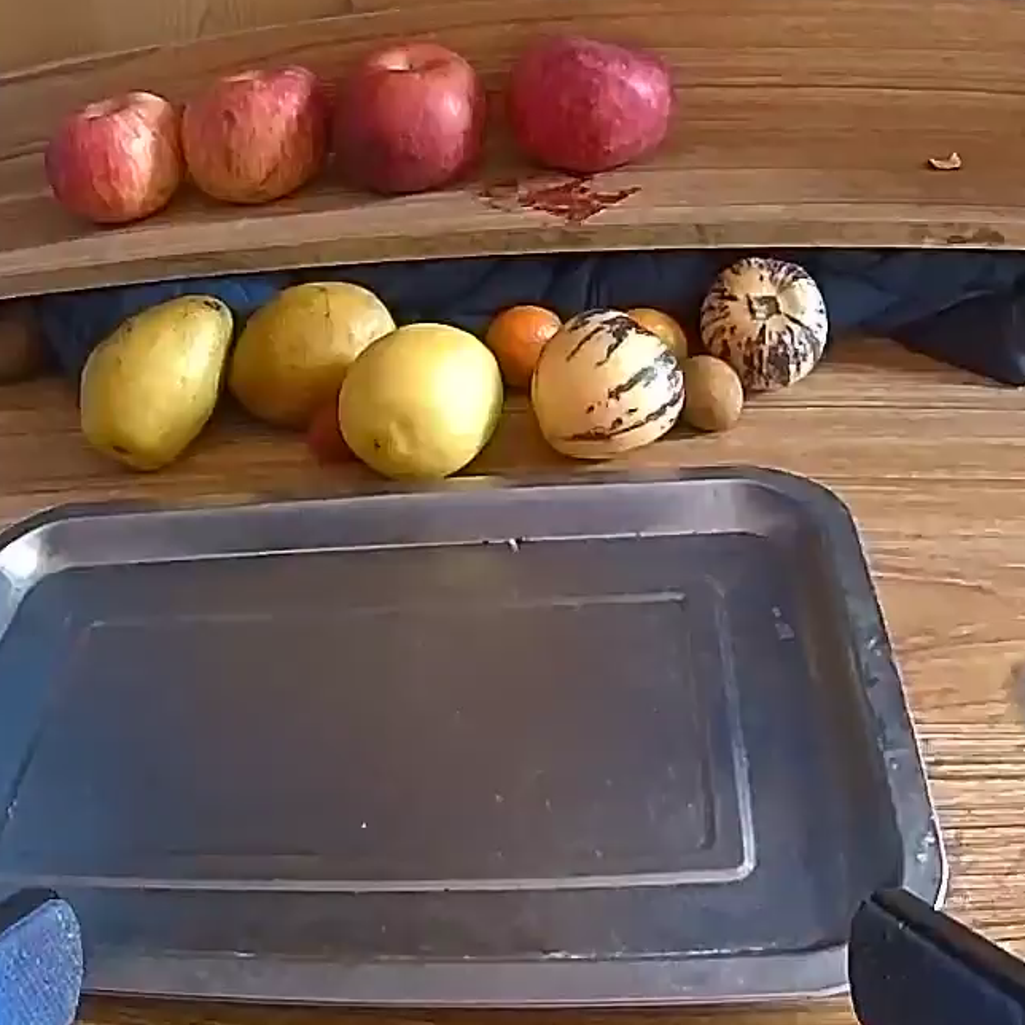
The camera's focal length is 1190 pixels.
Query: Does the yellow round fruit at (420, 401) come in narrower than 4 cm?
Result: No
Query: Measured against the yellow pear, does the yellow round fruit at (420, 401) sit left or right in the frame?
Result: Right
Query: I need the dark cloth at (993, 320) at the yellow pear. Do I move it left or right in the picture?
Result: Left
